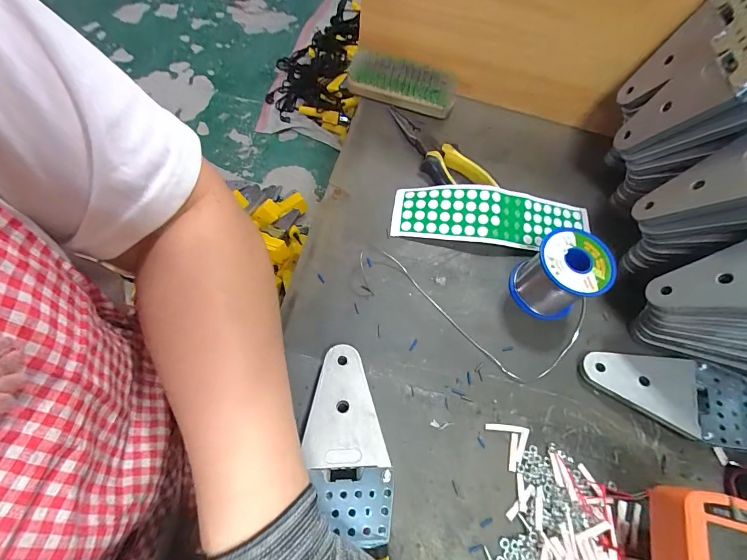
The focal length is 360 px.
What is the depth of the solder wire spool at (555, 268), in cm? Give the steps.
Opposite edges: (526, 313), (600, 240)
Real span parallel to the image plane ≈ 9.7 cm
Apparent span = √((600 - 526)² + (313 - 240)²) = 104 px
Distance = focal length · real span / apparent span = 360 · 9.7 / 104 = 33.6 cm
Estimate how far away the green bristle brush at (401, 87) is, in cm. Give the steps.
Opposite edges: (348, 68), (454, 99)
Real span parallel to the image plane ≈ 13.9 cm
Apparent span = √((454 - 348)² + (99 - 68)²) = 110 px
Distance = focal length · real span / apparent span = 360 · 13.9 / 110 = 45.5 cm
